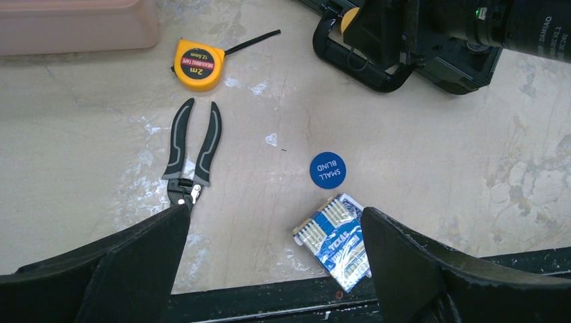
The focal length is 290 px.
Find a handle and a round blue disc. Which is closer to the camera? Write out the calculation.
Handle: pixel (173, 173), depth ≈ 34.5 cm
Round blue disc: pixel (328, 171), depth ≈ 38.4 cm
Compare the depths: 34.5 < 38.4
Answer: handle
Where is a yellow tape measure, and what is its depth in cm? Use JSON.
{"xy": [198, 58], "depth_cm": 35.4}
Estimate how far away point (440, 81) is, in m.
0.411
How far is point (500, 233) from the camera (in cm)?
42.1
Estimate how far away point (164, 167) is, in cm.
35.3
